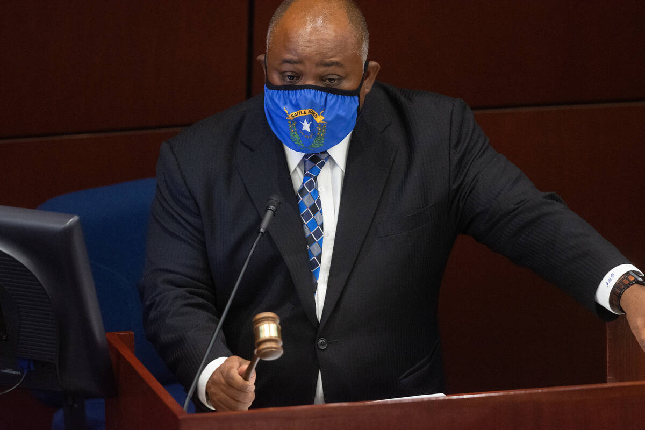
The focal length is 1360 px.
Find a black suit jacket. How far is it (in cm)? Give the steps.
Pixel: (373, 245)
Edges: (144, 272), (589, 226)
Size in pixels = sqrt((589 - 144)^2 + (272 - 226)^2) = 447 px
Actual size ≈ 76.0 cm
Depth = focal length * actual size / size in pixels = 1360 * 76.0 / 447 = 231.2 cm
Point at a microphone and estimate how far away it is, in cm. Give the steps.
Pixel: (261, 230)
Edges: (184, 409), (277, 196)
Size in pixels = sqrt((277 - 184)^2 + (409 - 196)^2) = 232 px
Actual size ≈ 33.6 cm
Depth = focal length * actual size / size in pixels = 1360 * 33.6 / 232 = 197.0 cm
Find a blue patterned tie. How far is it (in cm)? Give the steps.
Pixel: (312, 209)
Edges: (310, 154), (315, 289)
Size in pixels = sqrt((315 - 310)^2 + (289 - 154)^2) = 135 px
Actual size ≈ 23.0 cm
Depth = focal length * actual size / size in pixels = 1360 * 23.0 / 135 = 231.7 cm
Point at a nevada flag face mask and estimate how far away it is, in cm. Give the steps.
Pixel: (310, 115)
Edges: (264, 112), (356, 117)
Size in pixels = sqrt((356 - 264)^2 + (117 - 112)^2) = 92 px
Actual size ≈ 15.1 cm
Depth = focal length * actual size / size in pixels = 1360 * 15.1 / 92 = 223.2 cm
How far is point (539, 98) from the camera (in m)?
2.99
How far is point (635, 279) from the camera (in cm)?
206.9
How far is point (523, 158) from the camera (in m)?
3.00
